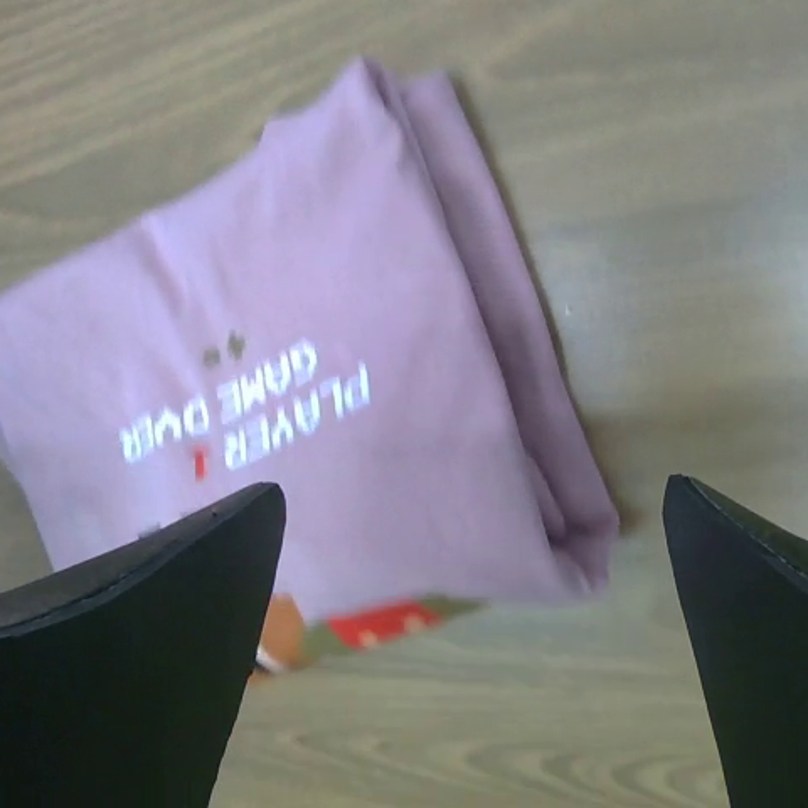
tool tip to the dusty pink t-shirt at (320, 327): 13 centimeters.
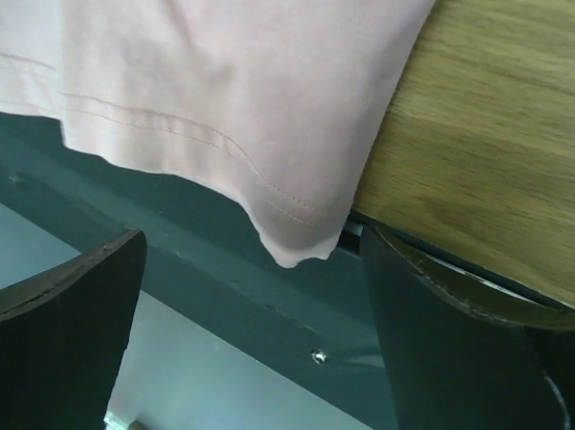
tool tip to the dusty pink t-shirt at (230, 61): 6 centimeters.
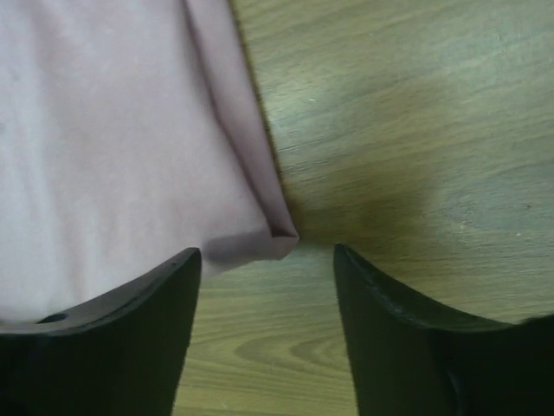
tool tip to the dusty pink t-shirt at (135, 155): 9 centimeters.
